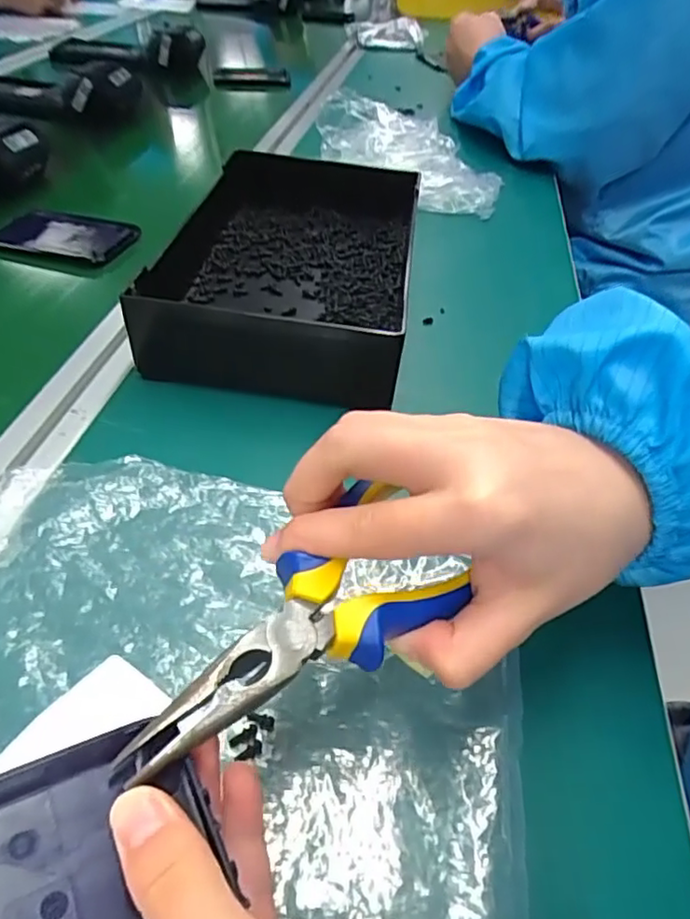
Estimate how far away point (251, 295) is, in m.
0.424
